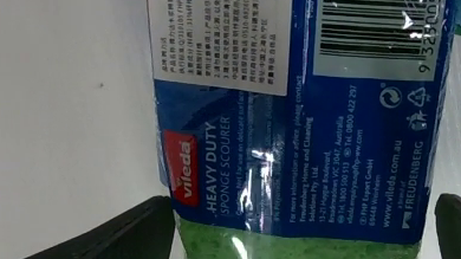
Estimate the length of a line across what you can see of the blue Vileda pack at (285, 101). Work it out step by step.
True size ≈ 7.0 cm
Endpoints: (156, 101), (442, 101)
Apparent size = 442 - 156 = 286 px
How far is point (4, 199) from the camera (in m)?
0.211
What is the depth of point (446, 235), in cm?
14.0
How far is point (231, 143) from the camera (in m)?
0.117
